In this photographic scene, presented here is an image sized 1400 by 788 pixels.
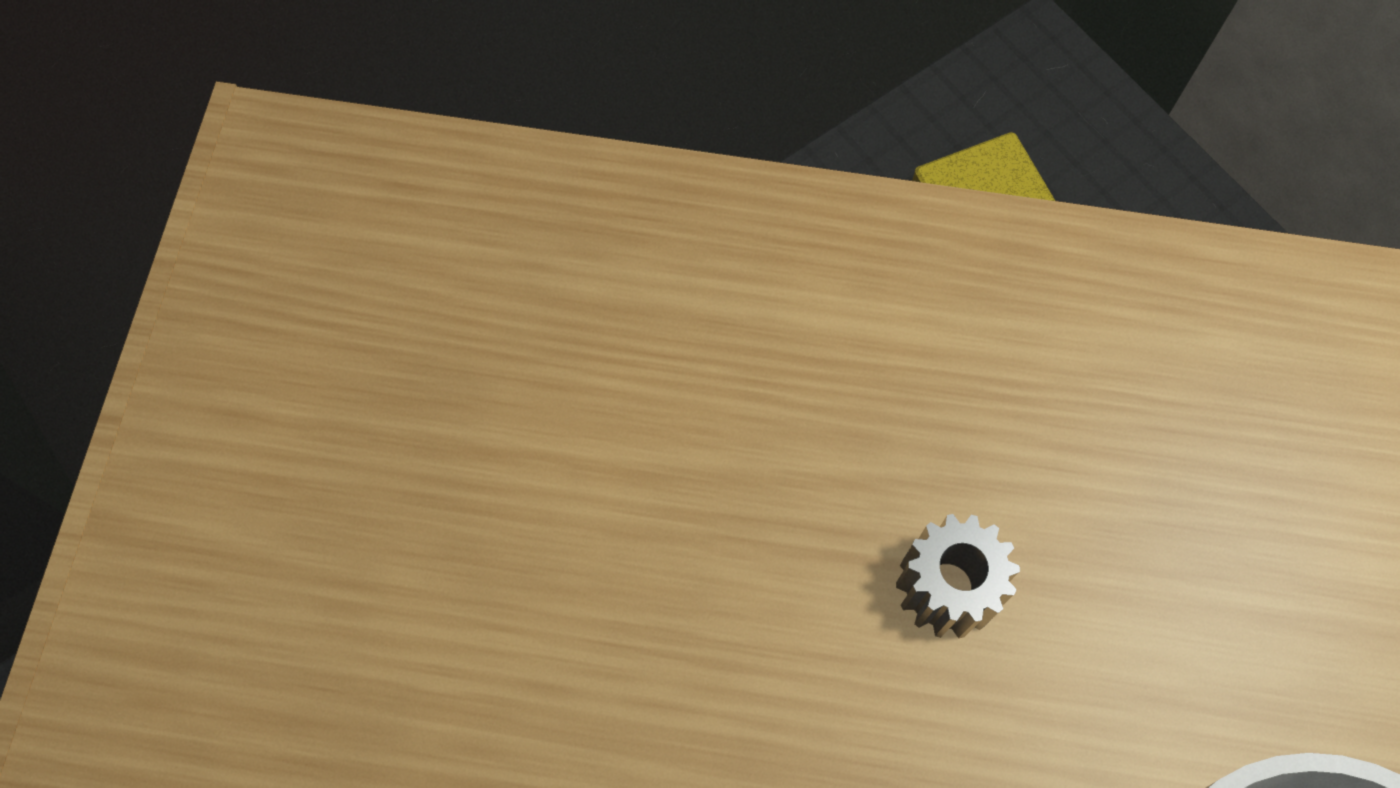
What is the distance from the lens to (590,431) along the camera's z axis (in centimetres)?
35.3

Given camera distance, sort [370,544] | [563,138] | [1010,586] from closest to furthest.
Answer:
1. [1010,586]
2. [370,544]
3. [563,138]

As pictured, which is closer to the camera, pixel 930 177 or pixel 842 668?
pixel 842 668

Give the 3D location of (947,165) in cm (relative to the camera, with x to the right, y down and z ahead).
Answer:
(15.6, -14.4, 82.5)

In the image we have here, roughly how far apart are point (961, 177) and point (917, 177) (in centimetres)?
2.7

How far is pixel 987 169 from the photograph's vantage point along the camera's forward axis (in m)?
0.824

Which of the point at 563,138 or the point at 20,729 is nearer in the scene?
the point at 20,729

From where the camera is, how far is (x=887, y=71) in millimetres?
1761

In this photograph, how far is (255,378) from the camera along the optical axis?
35.8cm

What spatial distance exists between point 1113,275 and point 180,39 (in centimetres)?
168.6

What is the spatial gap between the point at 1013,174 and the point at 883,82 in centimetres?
97.5

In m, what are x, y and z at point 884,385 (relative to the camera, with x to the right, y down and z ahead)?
(0.051, -0.002, 0.358)

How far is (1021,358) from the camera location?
0.362m

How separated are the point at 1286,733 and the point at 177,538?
287mm

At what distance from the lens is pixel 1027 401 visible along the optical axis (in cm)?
35.7

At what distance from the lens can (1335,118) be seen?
4.096 ft

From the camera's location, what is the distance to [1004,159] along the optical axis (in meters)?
0.826
